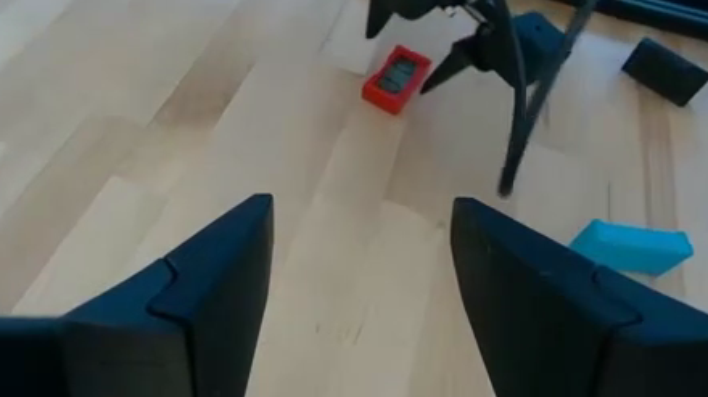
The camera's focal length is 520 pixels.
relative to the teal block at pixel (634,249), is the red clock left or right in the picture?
Left

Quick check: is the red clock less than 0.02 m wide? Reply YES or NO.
NO

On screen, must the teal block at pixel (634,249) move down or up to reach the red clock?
Up

